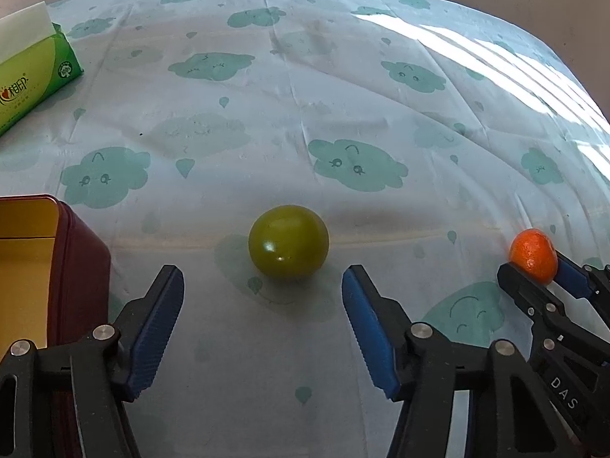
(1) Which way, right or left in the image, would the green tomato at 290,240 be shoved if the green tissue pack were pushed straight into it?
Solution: Right.
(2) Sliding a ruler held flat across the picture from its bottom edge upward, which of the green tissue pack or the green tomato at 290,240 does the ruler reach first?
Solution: The green tomato.
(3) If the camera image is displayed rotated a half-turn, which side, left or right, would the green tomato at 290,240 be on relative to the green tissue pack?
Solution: Left.
